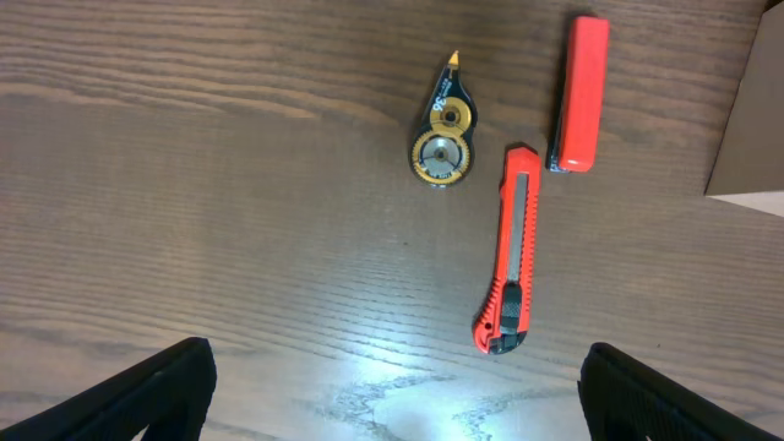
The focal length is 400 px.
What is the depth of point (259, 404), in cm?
30.9
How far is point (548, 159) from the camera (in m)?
0.289
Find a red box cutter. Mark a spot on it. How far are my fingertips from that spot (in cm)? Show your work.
Where the fingertips would meet: pixel (391, 362), depth ~ 9.5 cm
Red box cutter: pixel (505, 317), depth ~ 28.1 cm
Ahead = object depth - fingertip depth = 28.1 - 9.5 = 18.6 cm
Right of the fingertips ~ 7.8 cm
Down from the fingertips ~ 3.5 cm
Total distance = sqrt(ahead**2 + right**2 + down**2) = sqrt(18.6**2 + 7.8**2 + 3.5**2) = 20.5 cm
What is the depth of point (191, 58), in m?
0.311
